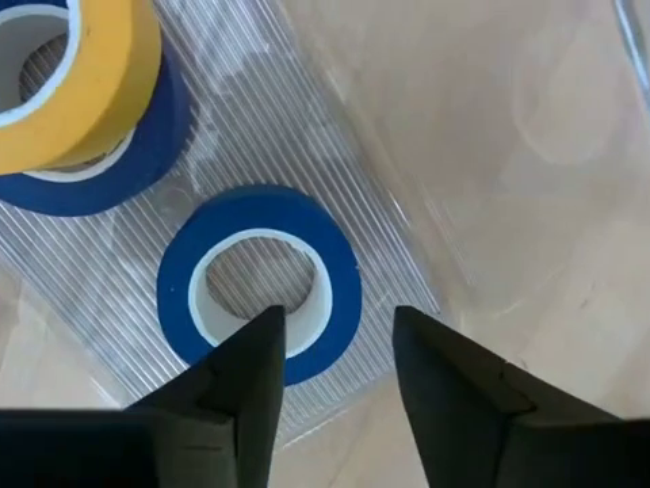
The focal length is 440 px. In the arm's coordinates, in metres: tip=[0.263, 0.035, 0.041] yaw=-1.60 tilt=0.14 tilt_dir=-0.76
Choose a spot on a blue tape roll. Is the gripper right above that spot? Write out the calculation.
Blue tape roll: at (257, 282)
Spot straight below the gripper: (321, 286)
Offset right in the picture: about -0.020 m
Offset up in the picture: about -0.006 m
Picture right, in the arm's axes = (cos(yaw), sin(yaw)) = (cos(-1.60), sin(-1.60)) = (-0.029, -1.000)
Picture up, in the arm's axes = (-sin(yaw), cos(yaw)) = (1.000, -0.029)
Move = offset right * picture right + offset up * picture up = -0.020 * (-0.029, -1.000) + (-0.006) * (1.000, -0.029) = (-0.005, 0.020) m
Target = tip + move = (0.263, 0.035) + (-0.005, 0.020) = (0.258, 0.055) m
Length of the move = sqrt((-0.005)^2 + 0.020^2) = 0.021 m
Lined up (within 0.02 m)? 0.021 >= 0.02, so no
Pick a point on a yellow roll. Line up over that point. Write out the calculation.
Yellow roll: at (10, 68)
Spot straight below the gripper: (321, 286)
Offset right in the picture: about -0.089 m
Offset up in the picture: about 0.064 m
Picture right, in the arm's axes = (cos(yaw), sin(yaw)) = (cos(-1.60), sin(-1.60)) = (-0.029, -1.000)
Picture up, in the arm's axes = (-sin(yaw), cos(yaw)) = (1.000, -0.029)
Move = offset right * picture right + offset up * picture up = -0.089 * (-0.029, -1.000) + 0.064 * (1.000, -0.029) = (0.067, 0.087) m
Target = tip + move = (0.263, 0.035) + (0.067, 0.087) = (0.330, 0.122) m
Length of the move = sqrt(0.067^2 + 0.087^2) = 0.110 m
Lined up already (within 0.02 m)? 0.110 >= 0.02, so no
